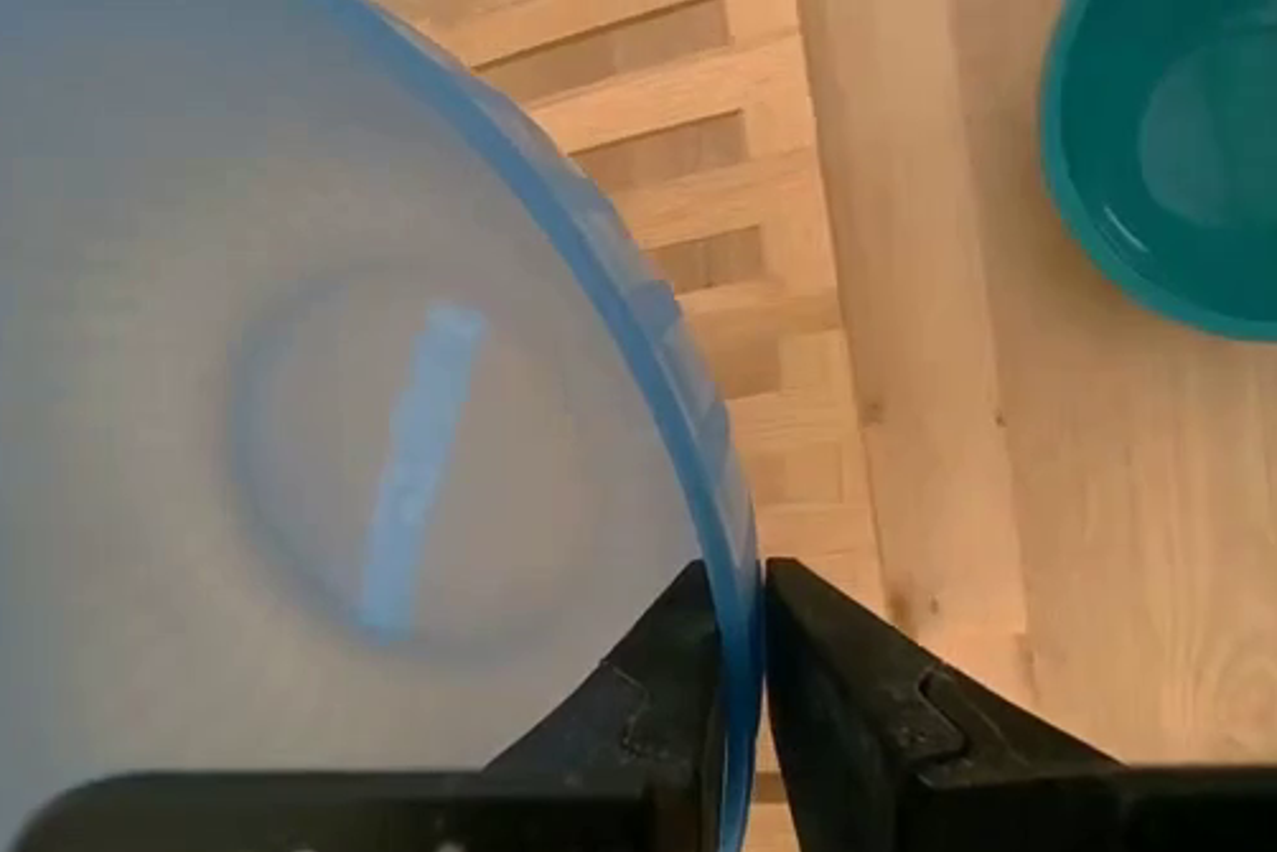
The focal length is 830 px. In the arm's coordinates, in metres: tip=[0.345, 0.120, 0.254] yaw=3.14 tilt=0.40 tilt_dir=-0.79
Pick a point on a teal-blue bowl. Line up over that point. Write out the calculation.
Teal-blue bowl: at (1265, 120)
Going straight down, the gripper lands at: (833, 515)
Error right in the picture: about 0.139 m
Error up in the picture: about 0.130 m
Picture right, in the arm's axes = (cos(yaw), sin(yaw)) = (cos(3.14), sin(3.14)) = (-1.000, 0.002)
Picture up, in the arm's axes = (-sin(yaw), cos(yaw)) = (-0.002, -1.000)
Move = error right * picture right + error up * picture up = 0.139 * (-1.000, 0.002) + 0.130 * (-0.002, -1.000) = (-0.139, -0.130) m
New position = tip + move = (0.345, 0.120) + (-0.139, -0.130) = (0.206, -0.010) m
Distance to move = sqrt((-0.139)^2 + (-0.130)^2) = 0.190 m
Lined up already (within 0.02 m)? 0.190 >= 0.02, so no
